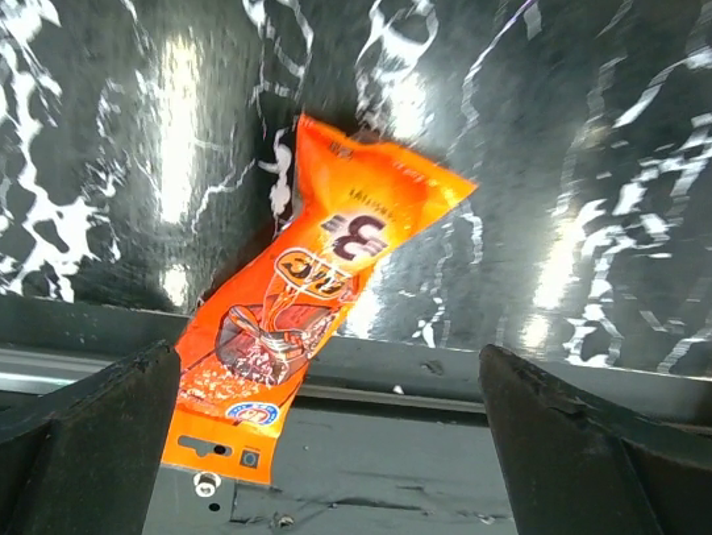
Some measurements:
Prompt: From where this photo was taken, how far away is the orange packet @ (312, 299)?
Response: Around 0.200 meters.

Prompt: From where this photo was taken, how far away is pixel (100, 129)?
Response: Around 0.205 meters.

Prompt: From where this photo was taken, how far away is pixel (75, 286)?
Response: Around 0.227 meters.

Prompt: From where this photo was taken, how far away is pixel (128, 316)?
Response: Around 0.247 meters.

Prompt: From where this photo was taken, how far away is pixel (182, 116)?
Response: Around 0.206 meters.

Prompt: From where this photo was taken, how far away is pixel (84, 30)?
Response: Around 0.192 meters.

